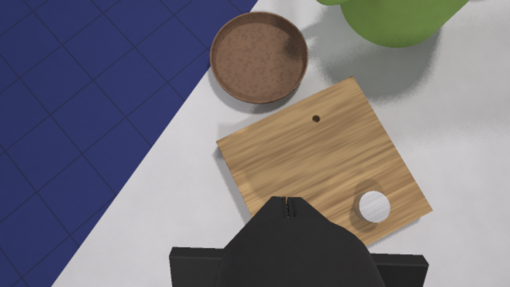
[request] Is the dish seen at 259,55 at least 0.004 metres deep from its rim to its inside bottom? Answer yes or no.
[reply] Yes
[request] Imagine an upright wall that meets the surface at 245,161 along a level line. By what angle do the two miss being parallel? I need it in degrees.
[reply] Around 90°
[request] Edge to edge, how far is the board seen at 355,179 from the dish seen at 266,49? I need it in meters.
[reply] Around 0.009 metres
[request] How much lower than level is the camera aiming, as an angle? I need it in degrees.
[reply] Around 79°
